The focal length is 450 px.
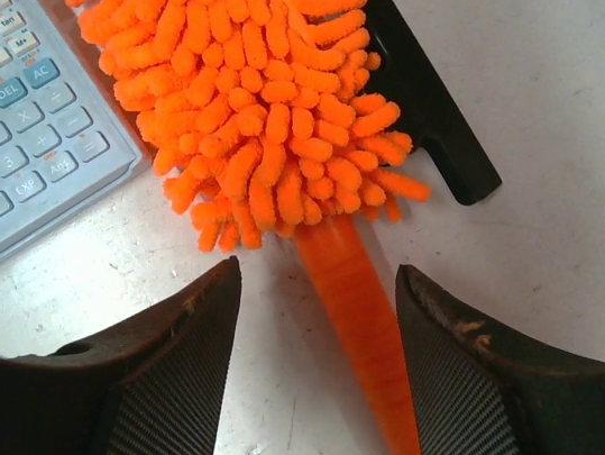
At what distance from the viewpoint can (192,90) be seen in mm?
144

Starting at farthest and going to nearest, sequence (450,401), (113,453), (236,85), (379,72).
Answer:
(379,72)
(236,85)
(450,401)
(113,453)

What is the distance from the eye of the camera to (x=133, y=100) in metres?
0.156

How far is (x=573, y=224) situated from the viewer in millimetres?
192

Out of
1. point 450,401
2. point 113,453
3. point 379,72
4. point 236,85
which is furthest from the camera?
point 379,72

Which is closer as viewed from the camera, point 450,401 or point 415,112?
point 450,401

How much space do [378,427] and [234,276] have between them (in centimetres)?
7.9

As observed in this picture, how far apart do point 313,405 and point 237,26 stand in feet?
0.479

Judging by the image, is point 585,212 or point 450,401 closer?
point 450,401

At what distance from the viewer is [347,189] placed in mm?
142

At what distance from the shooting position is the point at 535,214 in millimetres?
191

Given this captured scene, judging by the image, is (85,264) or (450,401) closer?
(450,401)

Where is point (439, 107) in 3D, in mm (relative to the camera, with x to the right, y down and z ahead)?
(57, -50, 180)

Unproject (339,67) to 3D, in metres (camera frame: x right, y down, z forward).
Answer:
(0.013, -0.057, 0.157)

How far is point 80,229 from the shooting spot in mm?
175

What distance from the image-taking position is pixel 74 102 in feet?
0.534

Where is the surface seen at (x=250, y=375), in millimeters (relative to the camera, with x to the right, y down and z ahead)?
(-20, 59, 179)

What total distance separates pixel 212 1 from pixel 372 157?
75mm

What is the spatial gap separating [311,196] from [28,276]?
115 millimetres

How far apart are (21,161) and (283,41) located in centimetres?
10.1

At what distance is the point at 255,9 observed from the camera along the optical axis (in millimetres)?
149

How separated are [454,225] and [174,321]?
0.434ft

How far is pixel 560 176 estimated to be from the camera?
19.2 cm
